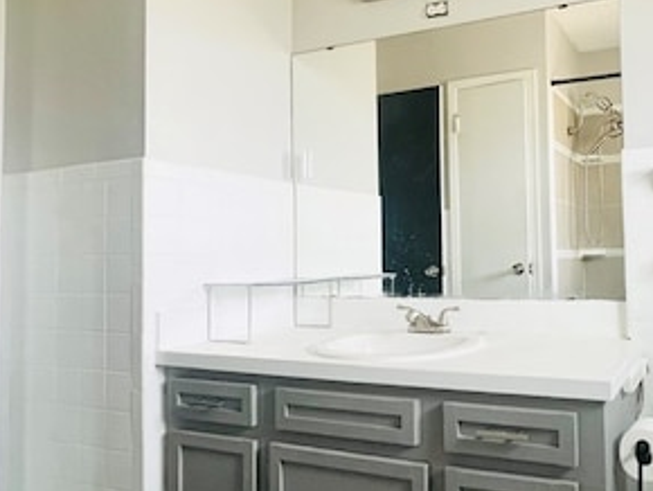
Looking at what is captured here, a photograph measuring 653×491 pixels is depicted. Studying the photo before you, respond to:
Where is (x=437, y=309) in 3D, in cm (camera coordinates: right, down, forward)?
(40, 22, 199)

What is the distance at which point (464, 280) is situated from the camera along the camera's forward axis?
1.96 metres

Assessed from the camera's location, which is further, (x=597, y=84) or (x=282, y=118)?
(x=282, y=118)

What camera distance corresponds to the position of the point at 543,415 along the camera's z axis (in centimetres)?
118

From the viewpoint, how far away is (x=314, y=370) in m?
1.54

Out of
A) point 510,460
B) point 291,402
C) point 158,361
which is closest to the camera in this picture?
point 510,460

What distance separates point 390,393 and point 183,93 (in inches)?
45.4

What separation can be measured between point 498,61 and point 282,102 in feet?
2.80

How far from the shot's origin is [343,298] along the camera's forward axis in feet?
7.25

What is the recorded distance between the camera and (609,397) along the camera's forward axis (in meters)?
1.10

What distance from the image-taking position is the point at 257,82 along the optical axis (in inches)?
87.9

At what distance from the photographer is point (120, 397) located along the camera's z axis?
1.93m

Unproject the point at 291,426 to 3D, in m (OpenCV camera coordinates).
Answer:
(-0.07, 0.47, 1.59)

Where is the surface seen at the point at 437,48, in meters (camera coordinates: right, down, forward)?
(0.41, -0.70, 2.01)

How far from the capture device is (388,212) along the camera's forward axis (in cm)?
216

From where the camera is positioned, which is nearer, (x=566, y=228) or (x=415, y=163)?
(x=566, y=228)

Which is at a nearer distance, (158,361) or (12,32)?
(158,361)

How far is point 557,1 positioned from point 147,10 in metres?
1.24

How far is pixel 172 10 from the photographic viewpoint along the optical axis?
1959 millimetres

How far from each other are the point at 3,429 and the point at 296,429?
1.15 m

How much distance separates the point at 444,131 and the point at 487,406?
107cm

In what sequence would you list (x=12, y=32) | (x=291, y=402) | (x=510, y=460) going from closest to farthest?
(x=510, y=460), (x=291, y=402), (x=12, y=32)

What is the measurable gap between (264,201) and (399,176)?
50 cm
